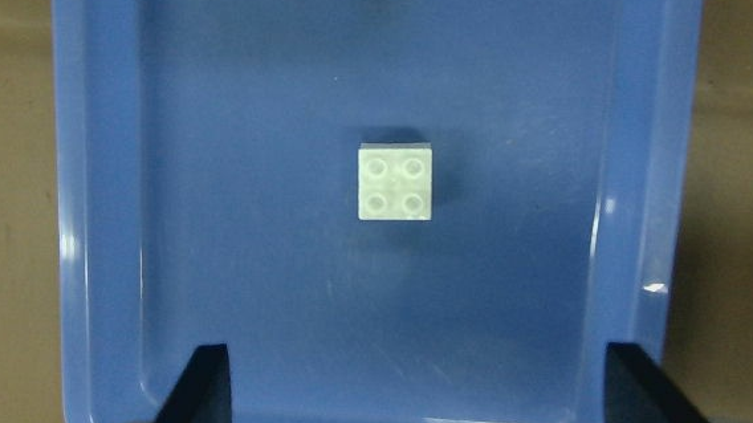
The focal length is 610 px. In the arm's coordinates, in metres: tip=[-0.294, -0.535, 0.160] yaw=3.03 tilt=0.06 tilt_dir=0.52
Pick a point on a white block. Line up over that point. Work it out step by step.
White block: pixel (397, 171)
Spot straight below the gripper: (410, 208)
Error right in the image ≈ -0.006 m
Error up in the image ≈ 0.018 m
Image right, in the arm's axes = (cos(yaw), sin(yaw)) = (cos(3.03), sin(3.03)) = (-0.994, 0.111)
Image up, in the arm's axes = (-sin(yaw), cos(yaw)) = (-0.111, -0.994)
Move = error right × image right + error up × image up = -0.006 × (-0.994, 0.111) + 0.018 × (-0.111, -0.994) = (0.004, -0.019) m
New position = tip + move = (-0.294, -0.535) + (0.004, -0.019) = (-0.290, -0.554) m
Length of the move = √(0.004² + (-0.019)²) = 0.019 m
Lined up before moving (within 0.02 m)? 0.019 < 0.02, so yes
